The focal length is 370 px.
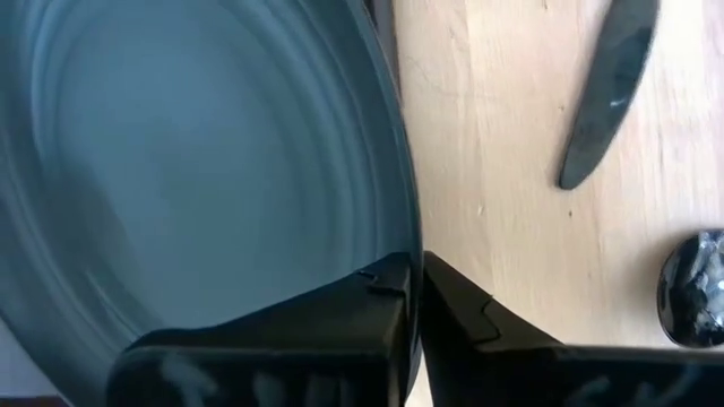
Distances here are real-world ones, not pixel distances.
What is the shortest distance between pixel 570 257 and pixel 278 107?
0.14m

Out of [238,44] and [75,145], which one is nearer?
[238,44]

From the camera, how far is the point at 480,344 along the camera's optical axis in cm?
5.8

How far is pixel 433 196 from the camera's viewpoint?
173mm

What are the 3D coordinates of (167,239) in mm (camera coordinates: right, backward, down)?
(-91, -168, 15)

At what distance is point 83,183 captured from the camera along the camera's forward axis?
17.8cm

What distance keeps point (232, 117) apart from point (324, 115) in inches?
1.71

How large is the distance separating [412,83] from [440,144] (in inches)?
1.26

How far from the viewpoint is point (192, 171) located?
15.9 cm

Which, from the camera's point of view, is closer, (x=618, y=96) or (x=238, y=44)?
(x=238, y=44)

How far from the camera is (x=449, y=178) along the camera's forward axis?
0.17 m

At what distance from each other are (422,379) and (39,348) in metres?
0.18

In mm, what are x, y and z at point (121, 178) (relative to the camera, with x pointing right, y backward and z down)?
(-116, -173, -14)

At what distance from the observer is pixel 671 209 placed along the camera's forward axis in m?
0.15

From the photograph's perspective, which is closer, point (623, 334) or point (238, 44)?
point (238, 44)

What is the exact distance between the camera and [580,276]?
162mm

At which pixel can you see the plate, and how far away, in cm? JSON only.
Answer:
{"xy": [194, 170], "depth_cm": 15.9}

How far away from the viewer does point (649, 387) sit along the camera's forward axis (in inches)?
1.32
